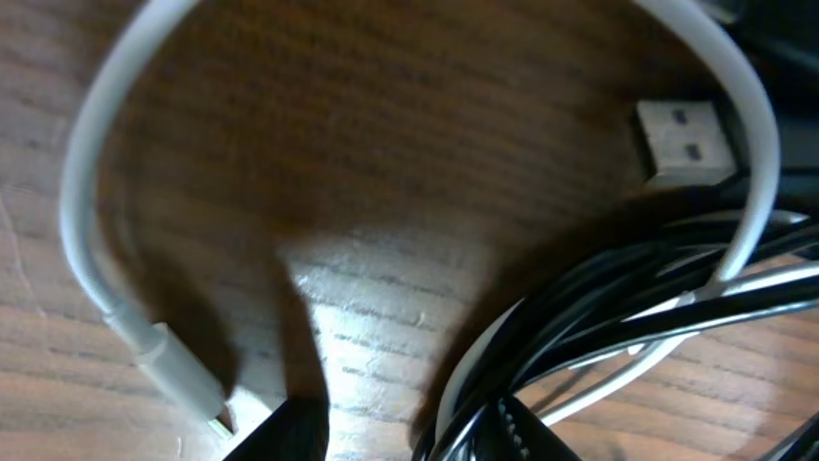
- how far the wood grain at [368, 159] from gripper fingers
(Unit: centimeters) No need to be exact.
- The wood grain at [368, 159] is 6 centimeters away.
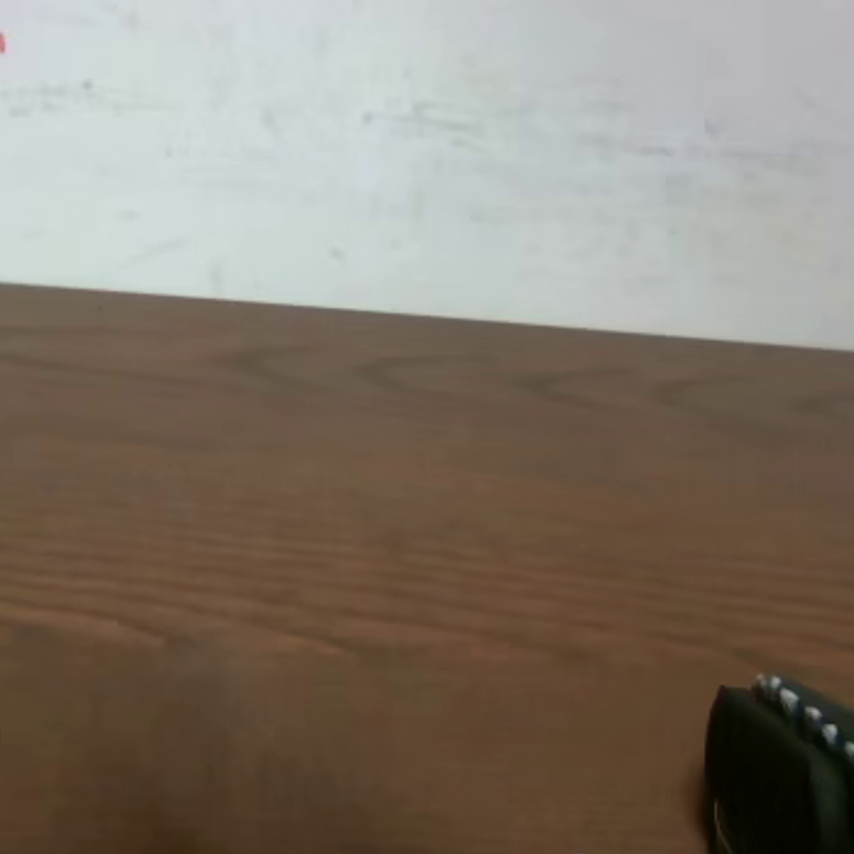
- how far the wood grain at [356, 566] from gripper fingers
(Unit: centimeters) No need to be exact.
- The wood grain at [356, 566] is 27 centimeters away.
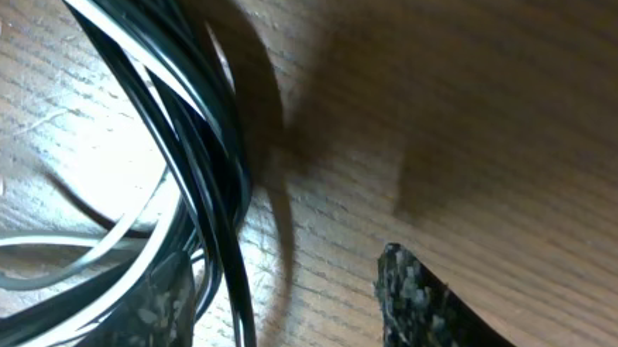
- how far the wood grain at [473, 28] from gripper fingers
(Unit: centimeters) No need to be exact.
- The wood grain at [473, 28] is 7 centimeters away.
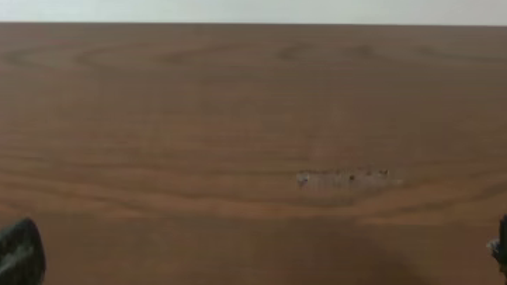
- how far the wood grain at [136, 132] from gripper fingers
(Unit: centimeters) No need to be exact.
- The wood grain at [136, 132] is 33 centimeters away.
